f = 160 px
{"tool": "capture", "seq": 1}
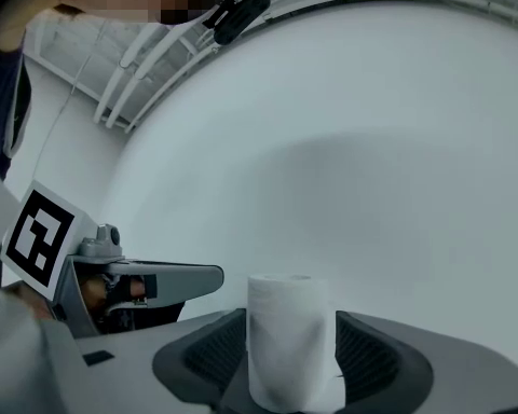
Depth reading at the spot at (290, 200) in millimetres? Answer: approximately 253 mm
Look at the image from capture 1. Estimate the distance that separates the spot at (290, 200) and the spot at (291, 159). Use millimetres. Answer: approximately 81 mm
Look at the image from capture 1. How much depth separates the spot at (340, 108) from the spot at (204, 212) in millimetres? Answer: approximately 100 mm
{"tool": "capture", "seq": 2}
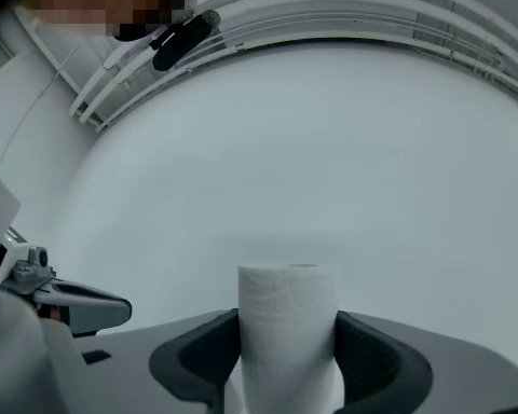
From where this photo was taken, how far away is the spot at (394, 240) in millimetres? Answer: approximately 202 mm
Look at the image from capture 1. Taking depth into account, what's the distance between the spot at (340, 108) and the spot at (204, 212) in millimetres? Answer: approximately 349 mm
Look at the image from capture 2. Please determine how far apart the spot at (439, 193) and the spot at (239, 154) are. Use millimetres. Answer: approximately 454 mm
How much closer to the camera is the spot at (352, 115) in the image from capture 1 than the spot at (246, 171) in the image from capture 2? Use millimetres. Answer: 125 mm
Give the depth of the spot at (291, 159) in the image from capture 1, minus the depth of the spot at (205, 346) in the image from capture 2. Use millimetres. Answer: 222 mm
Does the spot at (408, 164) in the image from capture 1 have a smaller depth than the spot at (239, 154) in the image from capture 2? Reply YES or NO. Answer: YES
